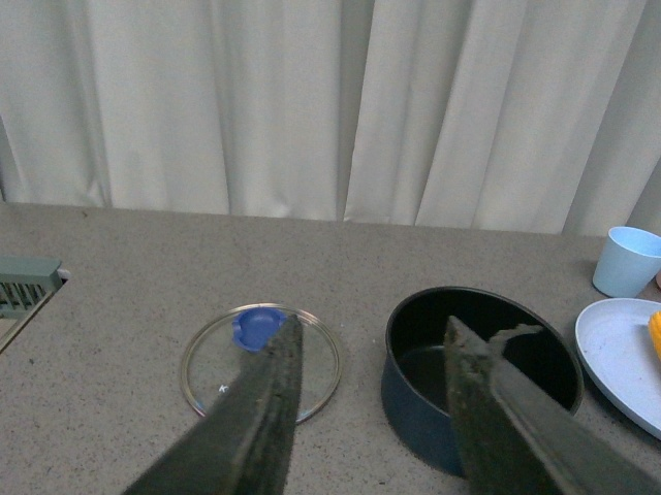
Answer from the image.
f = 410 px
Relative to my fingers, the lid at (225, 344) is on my left.
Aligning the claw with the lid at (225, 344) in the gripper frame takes 5.0 inches to the left and 9.9 inches down.
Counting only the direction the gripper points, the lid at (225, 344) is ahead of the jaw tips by 10.6 inches.
